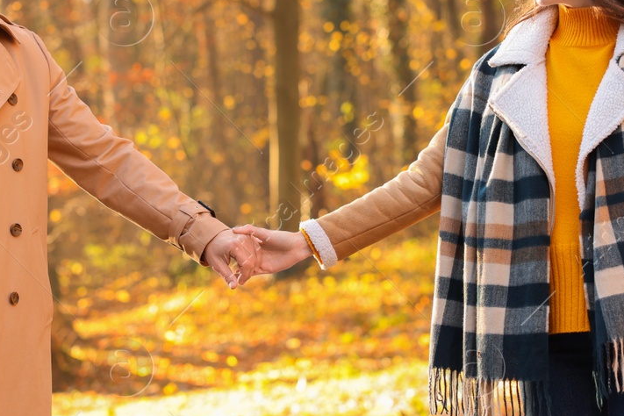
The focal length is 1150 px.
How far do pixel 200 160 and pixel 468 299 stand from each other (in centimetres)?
2107

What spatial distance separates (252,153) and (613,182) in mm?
22509

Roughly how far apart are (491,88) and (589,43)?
0.89 feet

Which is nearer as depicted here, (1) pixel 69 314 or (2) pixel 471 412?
(2) pixel 471 412

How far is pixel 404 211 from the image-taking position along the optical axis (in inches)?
129

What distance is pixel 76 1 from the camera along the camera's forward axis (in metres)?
17.3

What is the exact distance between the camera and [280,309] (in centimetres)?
1608

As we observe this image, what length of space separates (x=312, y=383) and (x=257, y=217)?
9.86 metres

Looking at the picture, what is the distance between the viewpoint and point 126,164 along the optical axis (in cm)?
351

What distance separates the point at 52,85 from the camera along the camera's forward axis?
3.35m

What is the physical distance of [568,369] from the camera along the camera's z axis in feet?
9.43

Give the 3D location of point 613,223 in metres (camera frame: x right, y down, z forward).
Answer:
(0.72, 0.04, 2.76)

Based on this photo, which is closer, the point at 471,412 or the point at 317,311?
the point at 471,412

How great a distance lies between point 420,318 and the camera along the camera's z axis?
46.4 ft

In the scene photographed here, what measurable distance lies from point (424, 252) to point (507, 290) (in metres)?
14.3

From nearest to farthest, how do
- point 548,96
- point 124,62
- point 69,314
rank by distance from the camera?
point 548,96
point 69,314
point 124,62

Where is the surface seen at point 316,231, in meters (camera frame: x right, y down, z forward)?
(0.01, 0.07, 3.37)

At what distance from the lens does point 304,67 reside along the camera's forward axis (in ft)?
84.7

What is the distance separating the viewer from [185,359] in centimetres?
1470

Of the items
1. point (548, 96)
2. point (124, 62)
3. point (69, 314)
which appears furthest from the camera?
point (124, 62)

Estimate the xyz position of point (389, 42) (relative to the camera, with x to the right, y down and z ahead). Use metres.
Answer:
(1.17, -2.50, 17.39)

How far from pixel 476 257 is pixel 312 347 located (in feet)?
36.5
